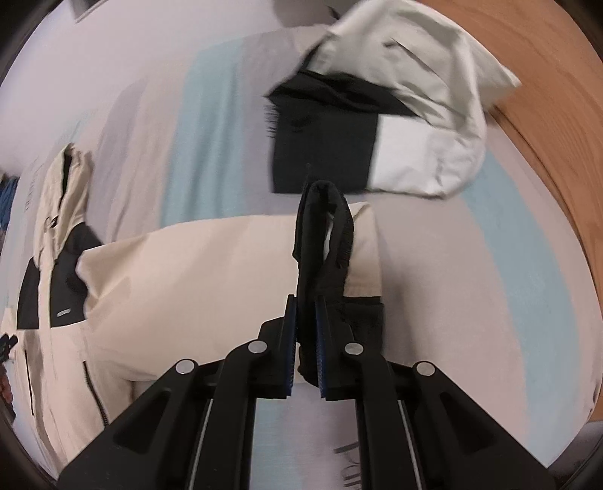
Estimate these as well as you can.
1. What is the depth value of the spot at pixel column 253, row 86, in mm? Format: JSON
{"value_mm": 410}
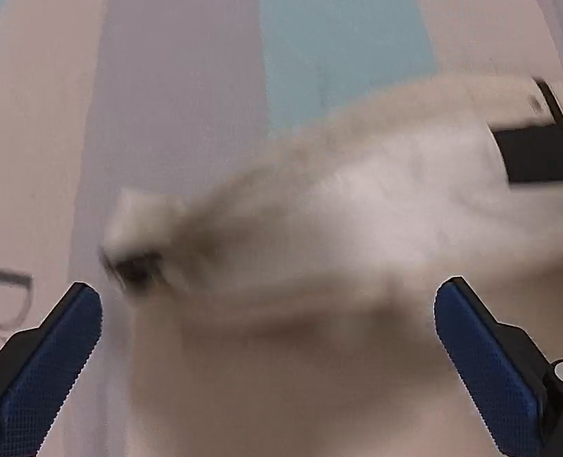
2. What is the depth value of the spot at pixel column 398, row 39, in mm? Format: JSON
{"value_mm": 324}
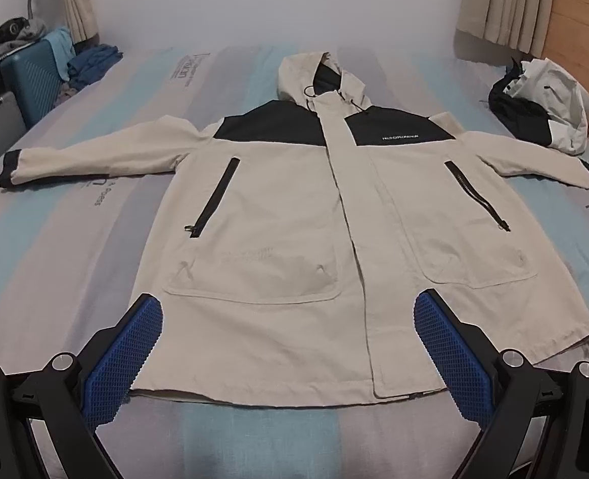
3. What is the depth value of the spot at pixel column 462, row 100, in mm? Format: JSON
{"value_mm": 826}
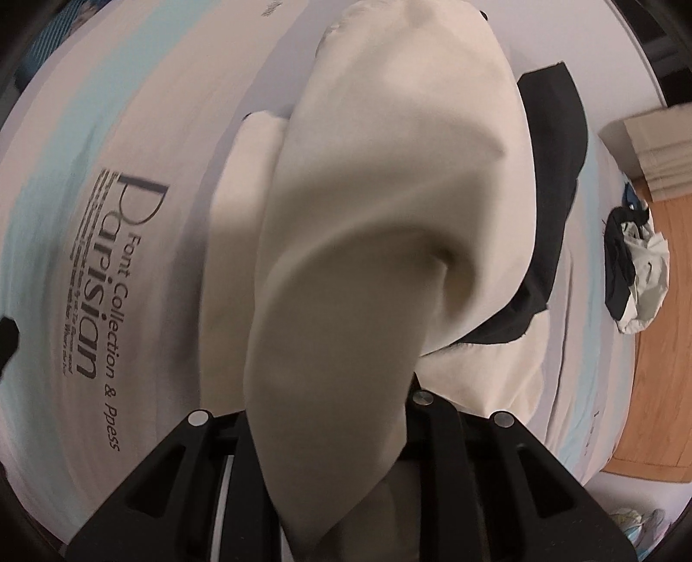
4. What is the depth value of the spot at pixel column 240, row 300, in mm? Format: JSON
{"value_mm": 171}
